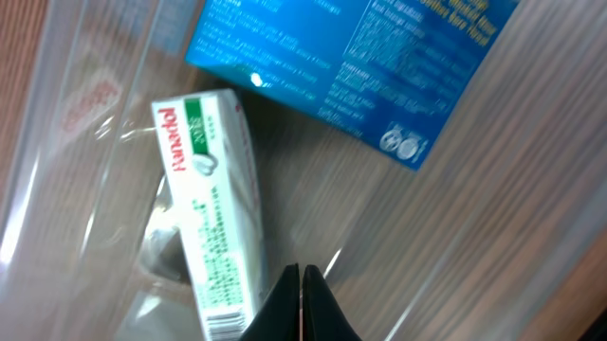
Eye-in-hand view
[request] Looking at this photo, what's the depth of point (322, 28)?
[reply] 11.4 cm
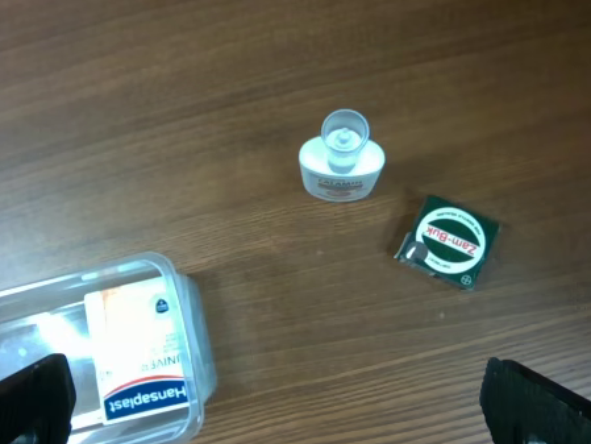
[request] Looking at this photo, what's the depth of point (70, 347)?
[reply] 39.5 cm
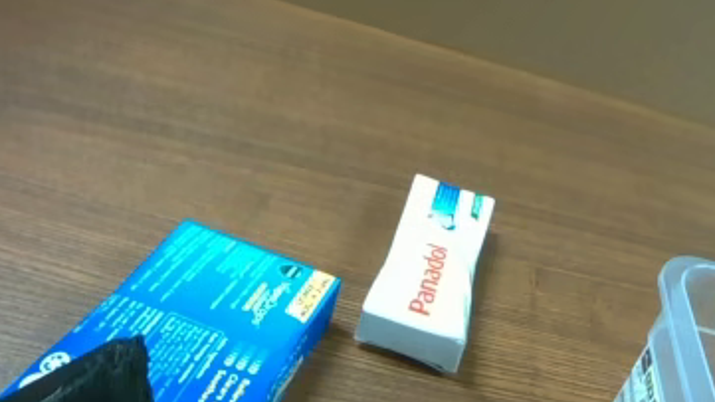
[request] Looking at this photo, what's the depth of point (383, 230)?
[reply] 38.6 cm
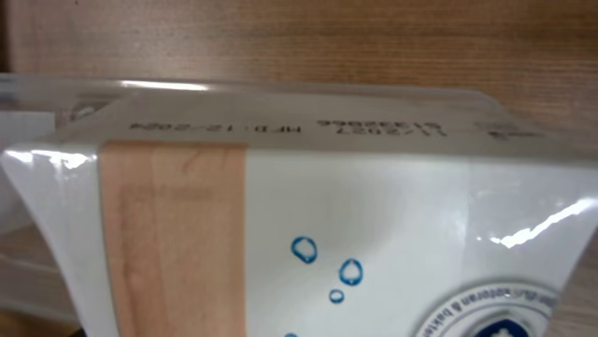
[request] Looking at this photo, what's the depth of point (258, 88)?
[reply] 22.4 cm
